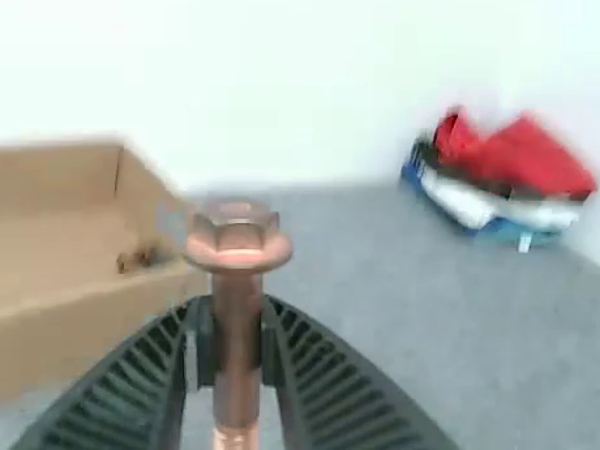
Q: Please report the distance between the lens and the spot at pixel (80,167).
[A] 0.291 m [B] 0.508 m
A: B
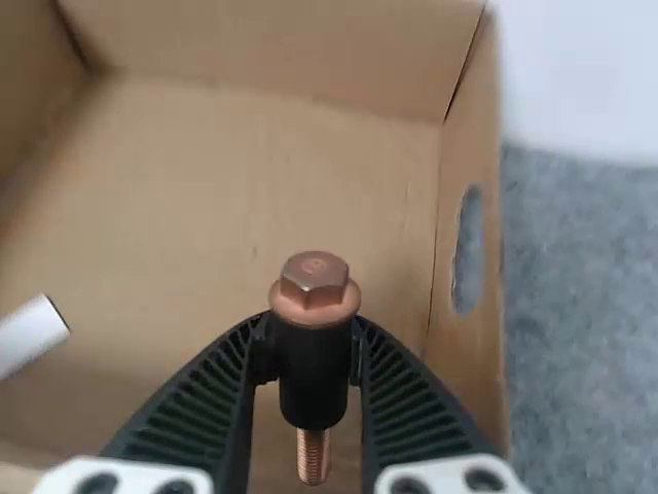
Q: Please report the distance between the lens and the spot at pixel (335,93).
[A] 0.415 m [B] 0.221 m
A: B
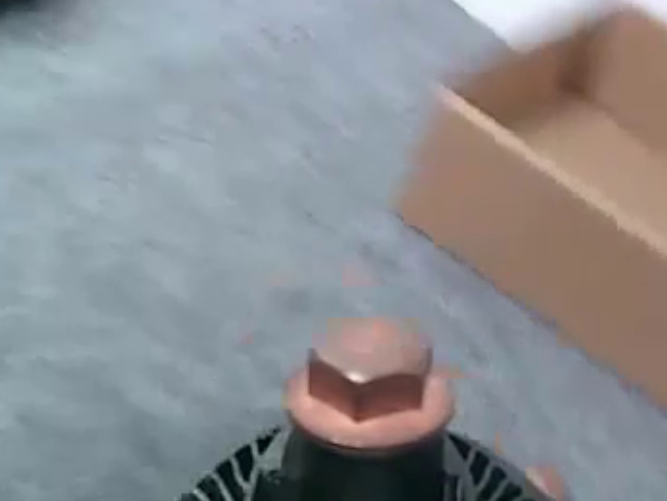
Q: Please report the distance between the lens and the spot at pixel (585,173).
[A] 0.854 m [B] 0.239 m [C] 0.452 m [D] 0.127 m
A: C
